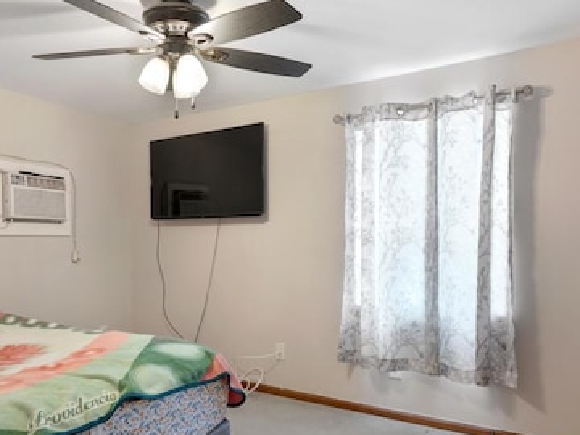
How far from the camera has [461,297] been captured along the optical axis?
2705 mm

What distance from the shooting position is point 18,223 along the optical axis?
9.78 ft

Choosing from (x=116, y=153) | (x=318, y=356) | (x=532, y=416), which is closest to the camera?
(x=532, y=416)

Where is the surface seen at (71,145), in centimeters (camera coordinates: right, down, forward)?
(-171, -56, 344)

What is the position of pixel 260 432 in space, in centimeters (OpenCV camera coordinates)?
(-19, 129, 264)

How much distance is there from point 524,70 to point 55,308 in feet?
11.1

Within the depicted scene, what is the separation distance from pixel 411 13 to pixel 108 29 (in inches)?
57.2

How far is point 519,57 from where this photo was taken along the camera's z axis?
276 centimetres

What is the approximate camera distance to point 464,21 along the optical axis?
2404 millimetres

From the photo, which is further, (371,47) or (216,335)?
(216,335)

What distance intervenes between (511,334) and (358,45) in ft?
5.71

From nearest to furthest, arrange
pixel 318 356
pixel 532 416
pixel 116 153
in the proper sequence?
pixel 532 416 < pixel 318 356 < pixel 116 153

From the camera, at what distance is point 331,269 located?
10.5ft

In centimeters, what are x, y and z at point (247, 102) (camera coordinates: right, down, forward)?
(-34, -85, 351)

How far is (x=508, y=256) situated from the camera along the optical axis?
2.59 meters

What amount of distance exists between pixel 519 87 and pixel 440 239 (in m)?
0.89

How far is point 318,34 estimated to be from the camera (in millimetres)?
2442

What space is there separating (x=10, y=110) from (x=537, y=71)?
3233 millimetres

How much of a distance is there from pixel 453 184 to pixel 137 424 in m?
2.15

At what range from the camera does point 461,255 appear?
273 centimetres

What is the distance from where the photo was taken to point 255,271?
345 centimetres

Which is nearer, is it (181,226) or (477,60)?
(477,60)
